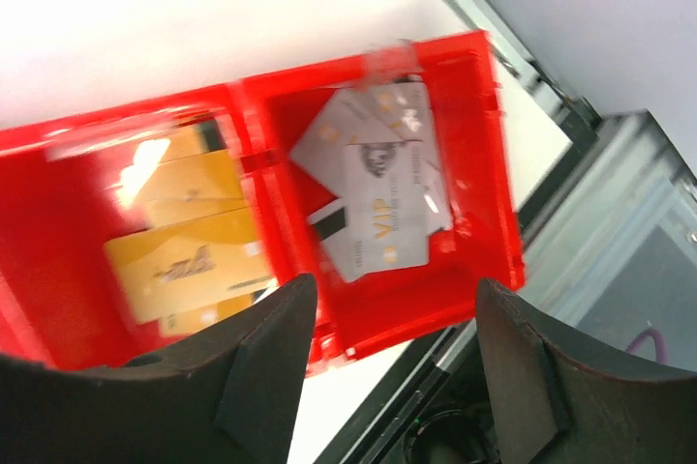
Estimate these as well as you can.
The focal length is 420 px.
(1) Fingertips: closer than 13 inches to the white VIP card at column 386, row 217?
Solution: yes
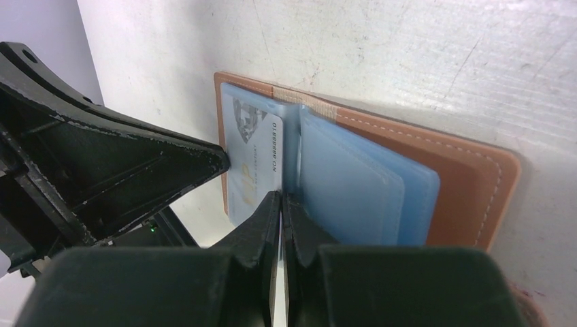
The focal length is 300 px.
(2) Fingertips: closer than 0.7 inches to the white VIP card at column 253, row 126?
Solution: no
